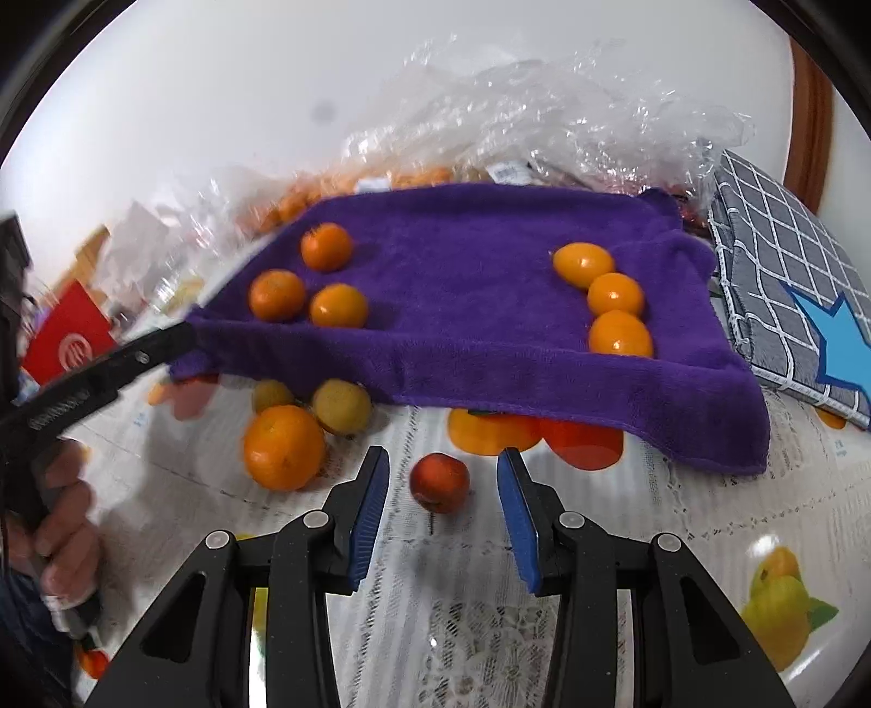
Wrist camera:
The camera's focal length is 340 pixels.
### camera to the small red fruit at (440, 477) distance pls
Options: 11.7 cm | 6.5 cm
11.7 cm

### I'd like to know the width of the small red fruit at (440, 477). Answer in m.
0.022 m

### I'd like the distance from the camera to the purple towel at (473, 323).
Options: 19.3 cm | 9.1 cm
19.3 cm

